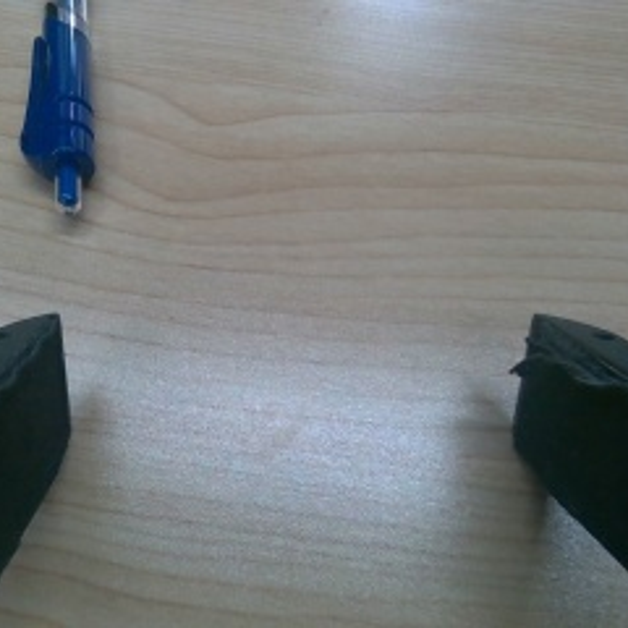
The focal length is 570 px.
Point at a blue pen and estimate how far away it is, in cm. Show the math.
Location: (61, 105)
Edges: (28, 108), (93, 105)
Size in pixels = sqrt((93 - 28)^2 + (108 - 105)^2) = 65 px
Actual size: about 1.5 cm
Distance = focal length * actual size / size in pixels = 570 * 1.5 / 65 = 13.2 cm
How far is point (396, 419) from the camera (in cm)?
10.6
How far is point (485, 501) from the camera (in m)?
0.10
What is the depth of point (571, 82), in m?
0.15
